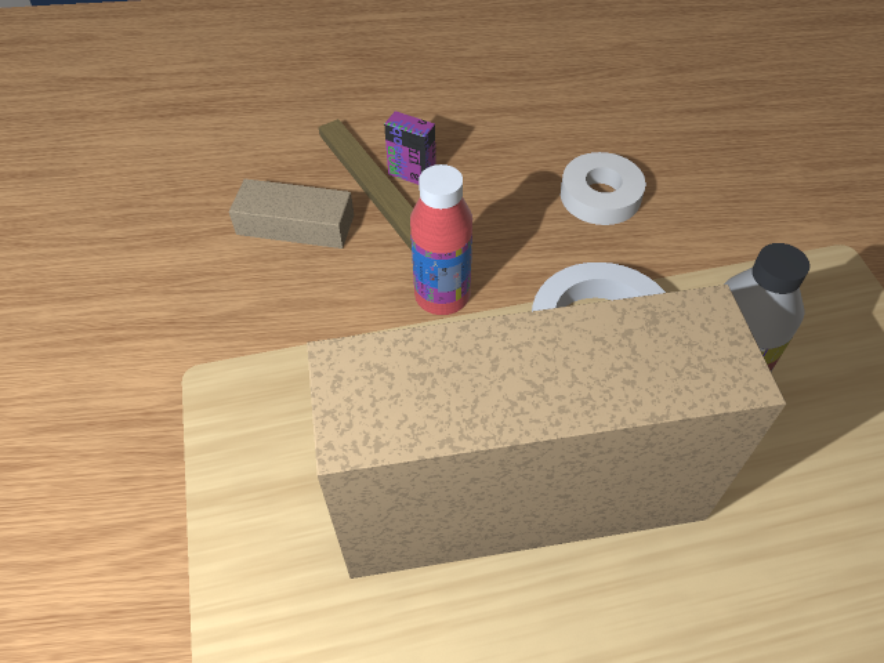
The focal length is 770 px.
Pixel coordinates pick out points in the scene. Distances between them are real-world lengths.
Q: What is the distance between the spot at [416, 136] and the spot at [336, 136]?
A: 107 millimeters
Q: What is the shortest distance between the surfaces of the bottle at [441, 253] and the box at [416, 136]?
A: 100 millimeters
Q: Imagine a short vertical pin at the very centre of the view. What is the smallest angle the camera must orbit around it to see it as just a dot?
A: 36 degrees
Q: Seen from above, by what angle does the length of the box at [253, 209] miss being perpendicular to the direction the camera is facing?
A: 10 degrees
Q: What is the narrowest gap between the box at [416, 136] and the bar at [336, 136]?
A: 8 millimeters
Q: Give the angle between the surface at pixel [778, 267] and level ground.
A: 0 degrees
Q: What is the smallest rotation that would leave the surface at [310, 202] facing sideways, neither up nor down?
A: 90 degrees
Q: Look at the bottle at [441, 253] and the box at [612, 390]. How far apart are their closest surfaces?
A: 120 millimeters
